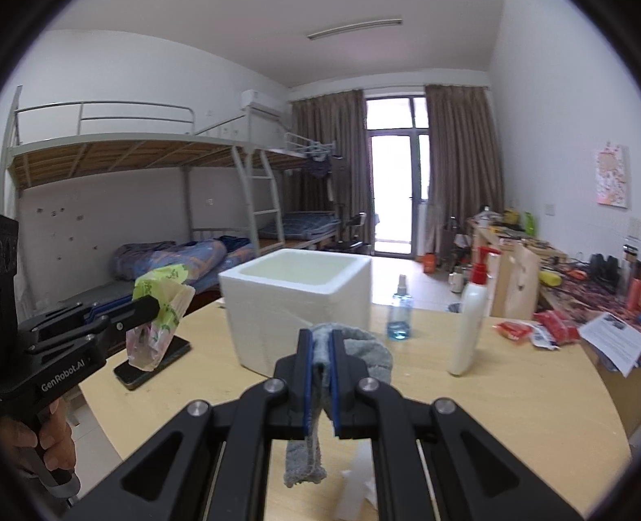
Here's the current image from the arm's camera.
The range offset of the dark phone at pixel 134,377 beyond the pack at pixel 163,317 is 0.13 m.
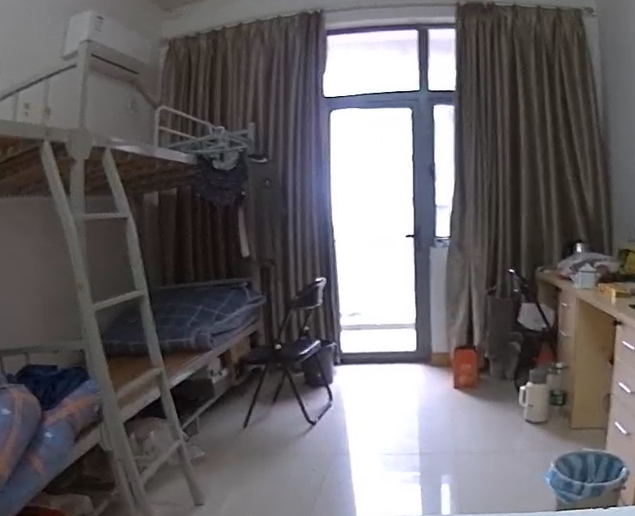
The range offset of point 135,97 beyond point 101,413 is 1.94 m.
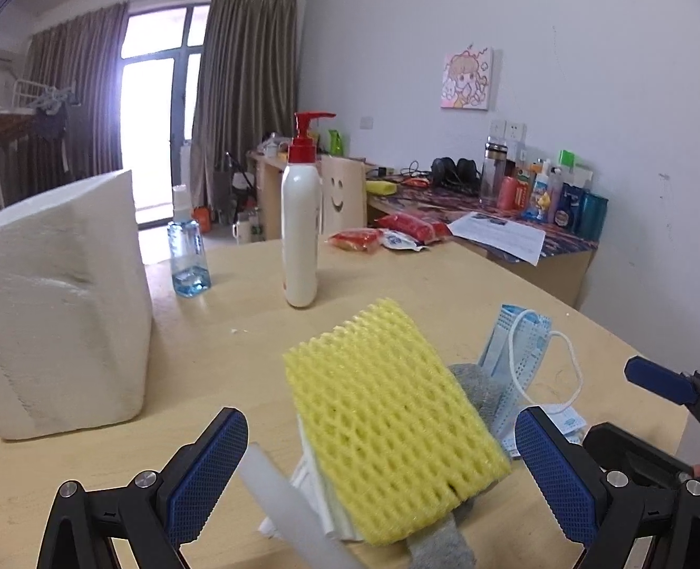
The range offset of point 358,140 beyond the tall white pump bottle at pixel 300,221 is 1.80 m.
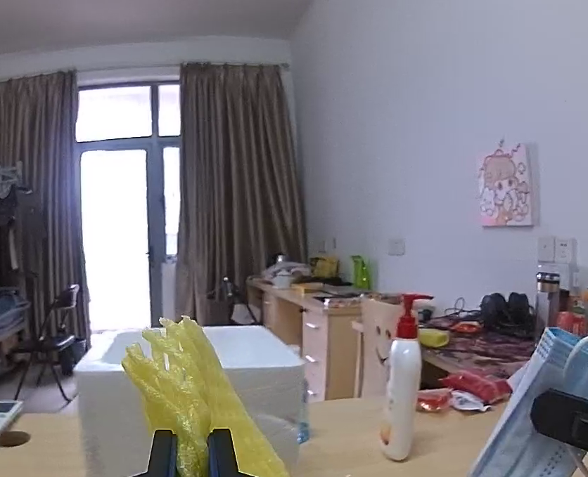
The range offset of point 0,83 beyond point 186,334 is 3.13 m.
